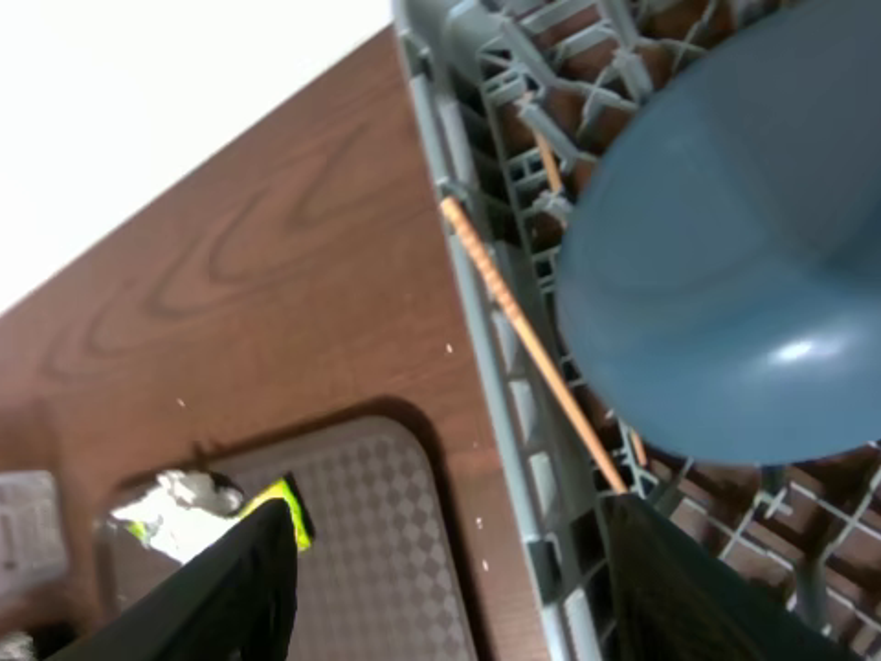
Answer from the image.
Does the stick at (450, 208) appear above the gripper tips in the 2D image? Yes.
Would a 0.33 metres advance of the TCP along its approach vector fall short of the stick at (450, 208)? No.
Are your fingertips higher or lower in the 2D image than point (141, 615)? Higher.
